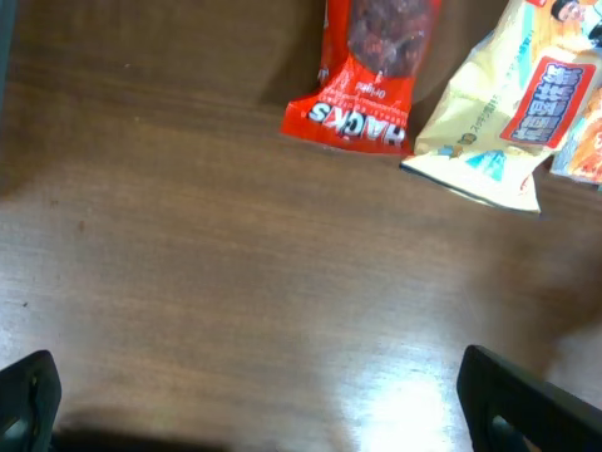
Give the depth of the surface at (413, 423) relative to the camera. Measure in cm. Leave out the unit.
43.0

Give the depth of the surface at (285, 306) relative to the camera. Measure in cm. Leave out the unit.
39.2

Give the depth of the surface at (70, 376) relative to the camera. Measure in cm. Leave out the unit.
36.8

